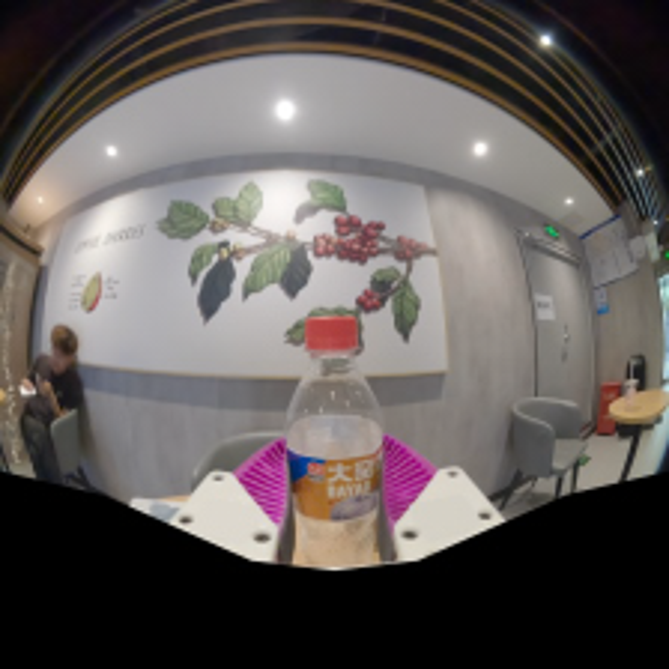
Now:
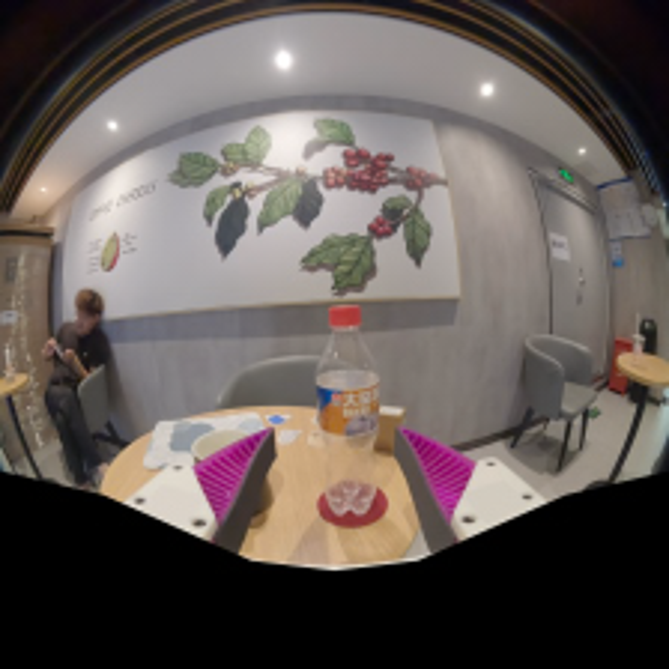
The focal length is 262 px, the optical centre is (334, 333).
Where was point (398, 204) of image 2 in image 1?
[388, 276]
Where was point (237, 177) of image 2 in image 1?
[225, 236]
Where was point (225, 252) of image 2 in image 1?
[207, 315]
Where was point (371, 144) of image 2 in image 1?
[363, 212]
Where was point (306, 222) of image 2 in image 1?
[293, 291]
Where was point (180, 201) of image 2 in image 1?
[166, 252]
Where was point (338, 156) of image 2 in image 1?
[330, 223]
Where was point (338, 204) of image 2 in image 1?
[327, 274]
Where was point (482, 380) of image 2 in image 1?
[469, 451]
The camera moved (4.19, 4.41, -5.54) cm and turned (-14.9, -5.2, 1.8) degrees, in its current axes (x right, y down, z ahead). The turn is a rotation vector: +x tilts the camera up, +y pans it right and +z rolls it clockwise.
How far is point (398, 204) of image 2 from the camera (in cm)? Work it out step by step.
Match in image 1: (388, 276)
Lens distortion: too large to triangulate
Depth by eye ≈ 126.2 cm
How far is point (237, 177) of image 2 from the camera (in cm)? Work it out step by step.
Match in image 1: (225, 236)
Lens distortion: too large to triangulate
Depth by eye ≈ 119.3 cm
